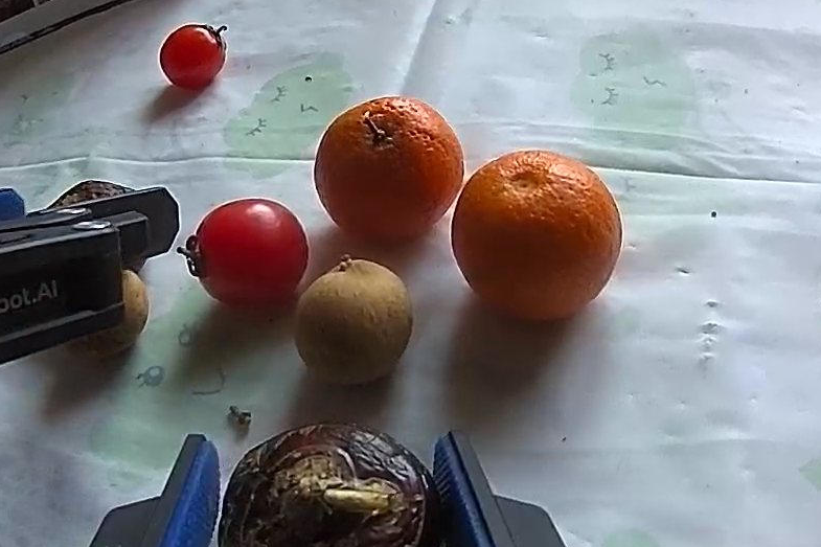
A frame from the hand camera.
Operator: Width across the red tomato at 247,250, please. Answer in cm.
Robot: 3.2 cm
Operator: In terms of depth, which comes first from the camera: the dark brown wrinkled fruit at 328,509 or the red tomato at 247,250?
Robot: the dark brown wrinkled fruit
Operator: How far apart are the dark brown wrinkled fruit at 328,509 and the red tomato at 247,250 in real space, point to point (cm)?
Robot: 7.6 cm
